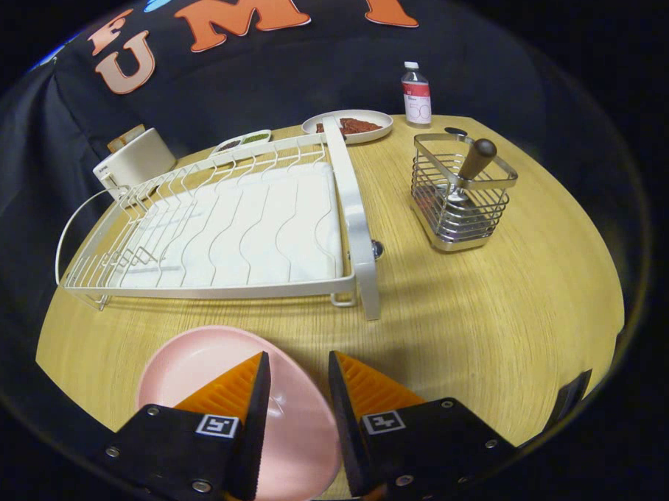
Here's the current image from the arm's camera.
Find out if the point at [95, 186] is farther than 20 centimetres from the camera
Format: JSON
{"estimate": true}
